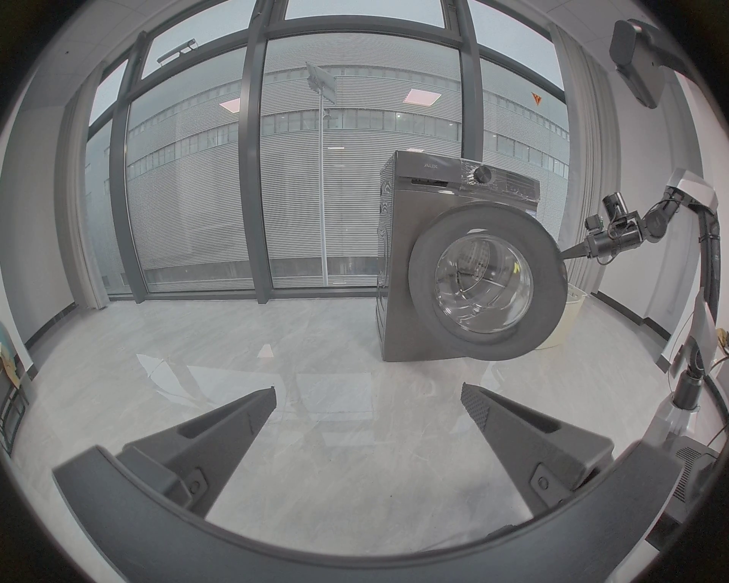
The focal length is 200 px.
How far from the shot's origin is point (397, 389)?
72.6cm

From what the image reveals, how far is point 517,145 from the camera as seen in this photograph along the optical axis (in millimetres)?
1032

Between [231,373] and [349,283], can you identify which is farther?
[349,283]

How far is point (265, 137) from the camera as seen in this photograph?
101.9 cm

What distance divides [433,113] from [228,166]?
1433mm

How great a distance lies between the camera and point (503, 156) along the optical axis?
1080 millimetres

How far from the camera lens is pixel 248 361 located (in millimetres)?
825

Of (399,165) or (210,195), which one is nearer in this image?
(399,165)

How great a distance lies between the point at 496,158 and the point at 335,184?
1.175 m

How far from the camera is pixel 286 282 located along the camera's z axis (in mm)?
1453

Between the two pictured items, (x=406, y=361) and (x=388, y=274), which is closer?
(x=388, y=274)

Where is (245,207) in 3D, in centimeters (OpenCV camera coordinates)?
(-73.8, -51.9, 107.4)

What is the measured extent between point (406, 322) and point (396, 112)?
1313 mm

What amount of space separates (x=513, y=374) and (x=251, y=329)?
1.408 metres

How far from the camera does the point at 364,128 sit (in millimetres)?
1048

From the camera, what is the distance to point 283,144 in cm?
105.4

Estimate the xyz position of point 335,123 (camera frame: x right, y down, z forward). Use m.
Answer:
(-0.174, -1.066, 1.024)
